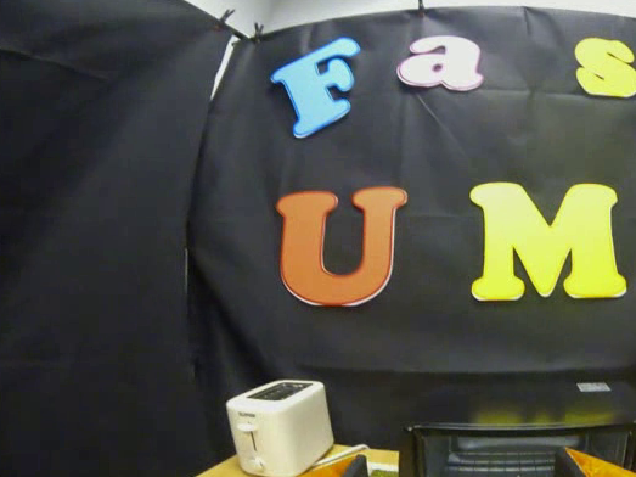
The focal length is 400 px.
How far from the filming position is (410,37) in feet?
3.186

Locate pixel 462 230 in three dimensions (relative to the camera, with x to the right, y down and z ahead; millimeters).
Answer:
(299, -22, 771)

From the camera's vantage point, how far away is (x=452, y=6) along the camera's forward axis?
0.966 m

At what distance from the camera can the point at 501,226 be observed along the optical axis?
0.742 m

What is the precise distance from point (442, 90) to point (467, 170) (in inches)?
10.57

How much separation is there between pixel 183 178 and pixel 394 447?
863 mm

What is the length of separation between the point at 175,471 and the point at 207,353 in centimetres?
35.1

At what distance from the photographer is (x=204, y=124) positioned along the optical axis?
1.025m

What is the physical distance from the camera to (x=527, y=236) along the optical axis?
0.715m

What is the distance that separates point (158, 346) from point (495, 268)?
77.7cm

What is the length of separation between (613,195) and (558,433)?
2.092ft

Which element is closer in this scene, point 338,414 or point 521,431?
point 521,431

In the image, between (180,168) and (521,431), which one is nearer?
(521,431)

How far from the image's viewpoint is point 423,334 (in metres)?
0.738

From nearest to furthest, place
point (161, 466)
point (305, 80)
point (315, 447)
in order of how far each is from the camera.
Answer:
point (315, 447)
point (161, 466)
point (305, 80)

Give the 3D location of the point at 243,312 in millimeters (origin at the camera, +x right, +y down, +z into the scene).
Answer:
(-180, 183, 888)

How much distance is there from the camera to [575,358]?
59.7 cm

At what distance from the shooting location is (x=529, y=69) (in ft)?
2.658

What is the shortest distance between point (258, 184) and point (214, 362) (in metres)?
0.499

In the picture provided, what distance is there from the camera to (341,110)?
0.976m

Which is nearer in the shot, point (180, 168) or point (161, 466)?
point (161, 466)

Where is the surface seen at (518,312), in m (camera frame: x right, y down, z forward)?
(0.391, 0.162, 0.676)

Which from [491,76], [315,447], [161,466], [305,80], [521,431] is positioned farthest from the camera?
[305,80]
